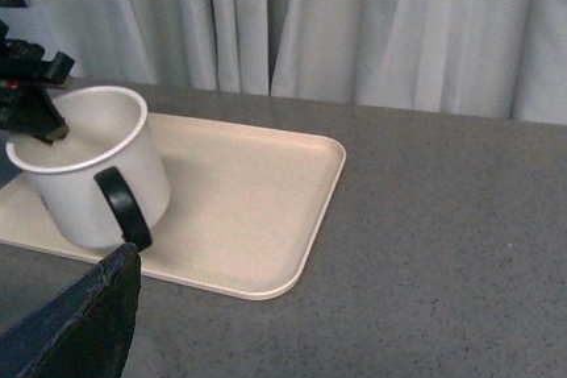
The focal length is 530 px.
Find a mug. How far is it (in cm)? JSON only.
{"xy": [99, 178], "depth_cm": 35.4}
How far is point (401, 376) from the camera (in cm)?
34.2
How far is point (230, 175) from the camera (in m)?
0.533
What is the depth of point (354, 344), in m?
0.363
